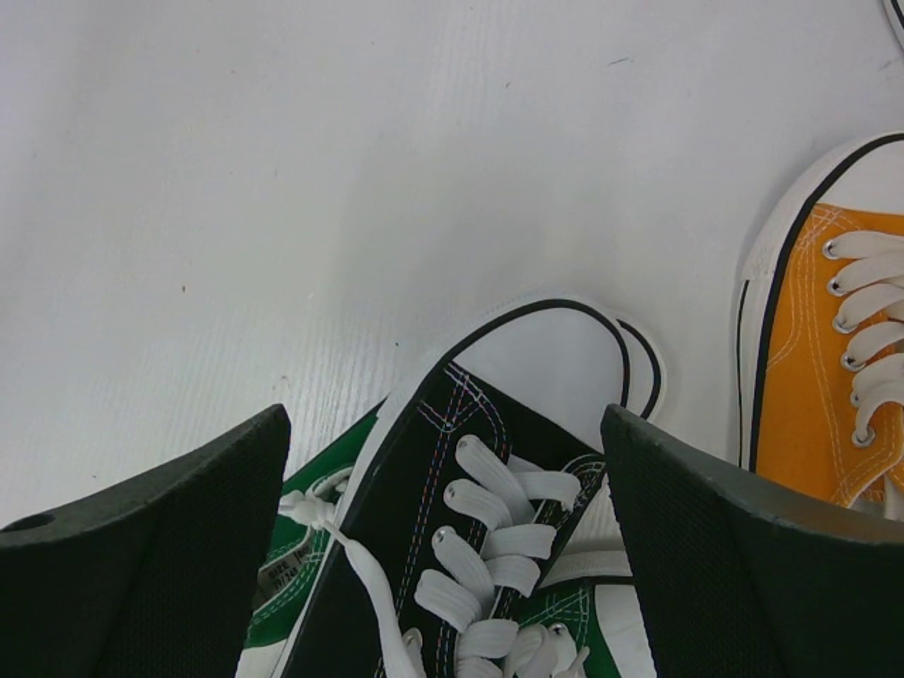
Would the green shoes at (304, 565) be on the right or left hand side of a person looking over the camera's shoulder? left
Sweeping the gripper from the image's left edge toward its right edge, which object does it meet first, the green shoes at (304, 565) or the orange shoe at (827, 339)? the green shoes
